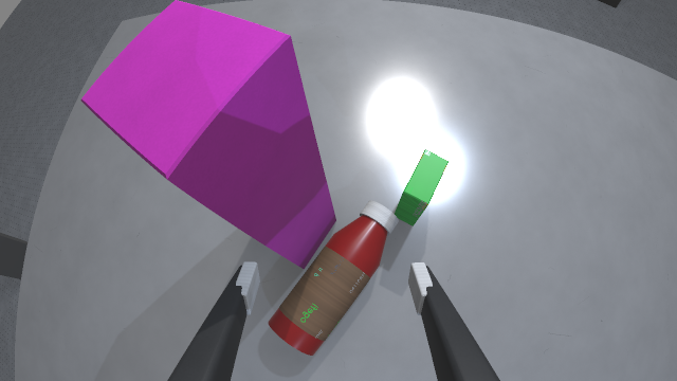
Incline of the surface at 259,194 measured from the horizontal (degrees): 90
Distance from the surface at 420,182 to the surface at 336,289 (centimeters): 10
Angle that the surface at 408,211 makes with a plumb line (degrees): 0
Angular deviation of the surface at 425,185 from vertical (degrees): 90
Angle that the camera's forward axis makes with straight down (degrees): 20
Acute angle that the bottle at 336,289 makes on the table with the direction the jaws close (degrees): 54
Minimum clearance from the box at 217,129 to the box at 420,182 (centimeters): 5
